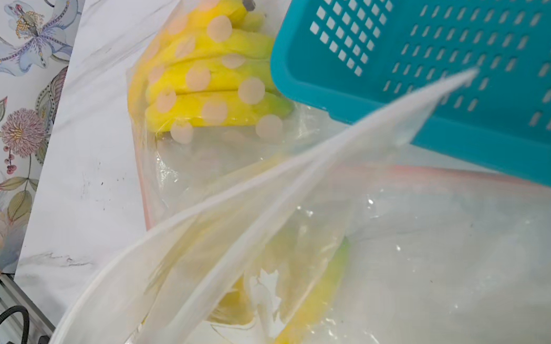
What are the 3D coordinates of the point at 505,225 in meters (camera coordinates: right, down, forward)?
(0.153, 0.037, 0.293)

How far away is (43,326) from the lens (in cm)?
51.0

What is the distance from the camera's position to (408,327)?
30.0 cm

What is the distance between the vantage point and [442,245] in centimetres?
30.5

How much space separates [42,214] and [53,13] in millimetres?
378

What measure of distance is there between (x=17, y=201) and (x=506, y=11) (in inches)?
30.94

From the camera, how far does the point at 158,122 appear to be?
350mm

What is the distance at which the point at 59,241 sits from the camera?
0.534 m

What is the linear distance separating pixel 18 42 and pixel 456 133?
72.8 centimetres

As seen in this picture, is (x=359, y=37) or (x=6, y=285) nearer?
(x=359, y=37)

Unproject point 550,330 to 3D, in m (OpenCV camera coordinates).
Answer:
(0.169, 0.097, 0.270)

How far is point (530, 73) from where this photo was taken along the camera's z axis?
305mm

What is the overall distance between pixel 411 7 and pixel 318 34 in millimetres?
99

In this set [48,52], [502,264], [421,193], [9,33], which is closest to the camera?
[502,264]

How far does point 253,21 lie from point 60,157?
0.435 meters

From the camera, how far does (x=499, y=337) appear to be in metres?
0.279

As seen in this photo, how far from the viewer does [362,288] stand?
1.049 feet

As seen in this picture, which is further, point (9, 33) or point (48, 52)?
point (48, 52)

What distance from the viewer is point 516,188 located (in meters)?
0.296

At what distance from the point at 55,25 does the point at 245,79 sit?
1.837ft

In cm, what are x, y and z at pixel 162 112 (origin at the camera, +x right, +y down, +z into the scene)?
(-11.5, -5.6, 34.7)

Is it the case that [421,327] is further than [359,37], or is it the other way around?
[359,37]

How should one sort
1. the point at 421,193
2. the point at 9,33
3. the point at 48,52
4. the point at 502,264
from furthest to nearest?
1. the point at 48,52
2. the point at 9,33
3. the point at 421,193
4. the point at 502,264
